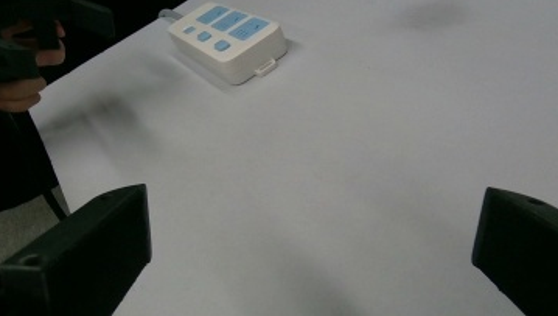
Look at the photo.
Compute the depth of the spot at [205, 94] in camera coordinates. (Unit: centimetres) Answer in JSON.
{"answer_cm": 33.9}

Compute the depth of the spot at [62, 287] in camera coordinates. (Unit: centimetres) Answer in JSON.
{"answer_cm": 6.0}

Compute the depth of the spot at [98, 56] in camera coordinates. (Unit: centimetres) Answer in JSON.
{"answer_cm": 51.4}

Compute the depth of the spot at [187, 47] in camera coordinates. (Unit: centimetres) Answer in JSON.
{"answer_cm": 37.8}

